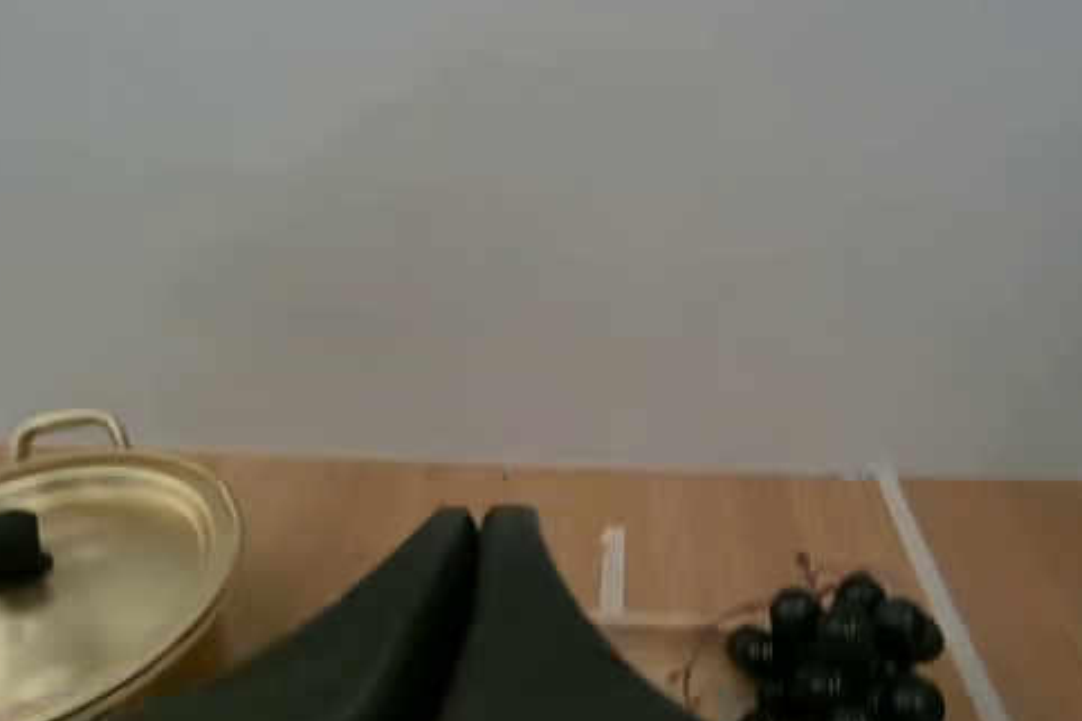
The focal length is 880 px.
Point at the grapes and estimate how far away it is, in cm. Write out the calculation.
Pixel: (842, 695)
Edge pixels: (746, 711), (940, 690)
Span in pixels = √((940 − 746)² + (711 − 690)²) = 195 px
Real span ≈ 7.2 cm
Distance from the camera = focal length × real span ÷ span in pixels = 880 × 7.2 ÷ 195 = 32.5 cm
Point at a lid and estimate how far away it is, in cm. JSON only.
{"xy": [59, 605], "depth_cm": 32.8}
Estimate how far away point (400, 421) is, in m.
0.54
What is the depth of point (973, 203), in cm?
45.7
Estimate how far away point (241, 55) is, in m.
0.45
